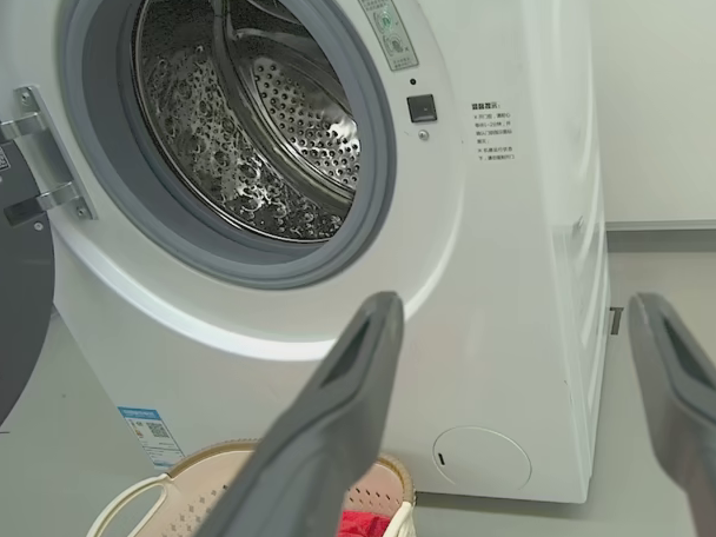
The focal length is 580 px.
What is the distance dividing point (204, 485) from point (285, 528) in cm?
63.3

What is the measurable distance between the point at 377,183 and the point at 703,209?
731mm

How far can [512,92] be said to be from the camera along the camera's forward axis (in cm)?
38.7

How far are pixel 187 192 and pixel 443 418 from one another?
1.136 ft

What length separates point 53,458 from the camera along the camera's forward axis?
3.124ft

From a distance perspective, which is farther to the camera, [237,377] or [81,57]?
[237,377]

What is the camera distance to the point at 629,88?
0.877 m

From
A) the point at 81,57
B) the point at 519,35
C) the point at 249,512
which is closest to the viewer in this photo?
the point at 249,512

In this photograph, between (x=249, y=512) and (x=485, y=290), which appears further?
(x=485, y=290)

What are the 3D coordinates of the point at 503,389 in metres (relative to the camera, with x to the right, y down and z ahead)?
(0.132, 0.113, 0.526)

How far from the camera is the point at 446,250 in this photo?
18.65 inches

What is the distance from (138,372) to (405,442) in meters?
0.316

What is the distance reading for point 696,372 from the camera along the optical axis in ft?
0.249

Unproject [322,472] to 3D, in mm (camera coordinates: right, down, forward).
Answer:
(-4, 25, 74)

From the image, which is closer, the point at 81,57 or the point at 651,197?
the point at 81,57

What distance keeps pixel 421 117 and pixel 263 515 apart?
0.402m

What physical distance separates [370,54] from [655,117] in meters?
0.660

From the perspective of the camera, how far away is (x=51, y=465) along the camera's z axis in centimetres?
93.8

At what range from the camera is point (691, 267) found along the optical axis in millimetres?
942

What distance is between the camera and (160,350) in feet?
2.233

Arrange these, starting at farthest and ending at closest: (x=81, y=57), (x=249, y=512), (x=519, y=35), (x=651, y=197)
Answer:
(x=651, y=197)
(x=81, y=57)
(x=519, y=35)
(x=249, y=512)

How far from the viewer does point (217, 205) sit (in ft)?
2.145

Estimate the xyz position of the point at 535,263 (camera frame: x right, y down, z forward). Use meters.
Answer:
(0.138, -0.003, 0.444)
